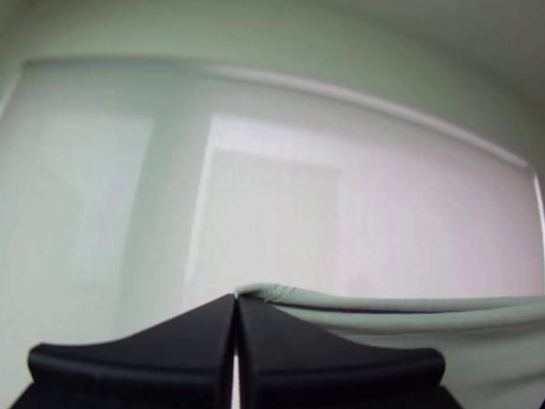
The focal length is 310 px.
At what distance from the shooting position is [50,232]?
0.509 m

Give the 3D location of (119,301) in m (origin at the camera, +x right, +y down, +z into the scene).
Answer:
(-0.287, 0.182, 0.506)

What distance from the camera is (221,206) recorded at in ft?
1.983

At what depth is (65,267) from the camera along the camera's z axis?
0.498 m

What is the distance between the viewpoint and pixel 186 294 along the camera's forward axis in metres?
0.541

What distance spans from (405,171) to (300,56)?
40.4 centimetres

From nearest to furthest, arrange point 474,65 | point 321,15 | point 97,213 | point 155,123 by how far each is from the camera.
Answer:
point 97,213, point 155,123, point 321,15, point 474,65

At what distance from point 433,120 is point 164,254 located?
31.39 inches

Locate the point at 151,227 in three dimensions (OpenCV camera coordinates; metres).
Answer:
(-0.232, 0.044, 0.562)

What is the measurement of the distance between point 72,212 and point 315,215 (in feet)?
1.668

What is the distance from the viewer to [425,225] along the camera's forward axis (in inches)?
27.31

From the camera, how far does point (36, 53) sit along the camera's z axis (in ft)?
1.996

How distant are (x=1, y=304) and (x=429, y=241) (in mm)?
1001

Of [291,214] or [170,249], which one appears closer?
[170,249]

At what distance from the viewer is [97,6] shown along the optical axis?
690 mm

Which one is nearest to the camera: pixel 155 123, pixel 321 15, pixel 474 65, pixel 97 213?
pixel 97 213

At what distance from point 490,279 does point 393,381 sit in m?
0.921

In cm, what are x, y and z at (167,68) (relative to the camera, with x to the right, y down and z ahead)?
(-24.9, -34.0, 67.4)

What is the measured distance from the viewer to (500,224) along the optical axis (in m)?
0.764

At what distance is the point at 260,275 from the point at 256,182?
0.625 ft

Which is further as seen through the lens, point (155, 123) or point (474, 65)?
point (474, 65)

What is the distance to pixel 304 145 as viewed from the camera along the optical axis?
683mm

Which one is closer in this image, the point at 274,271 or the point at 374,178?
the point at 274,271
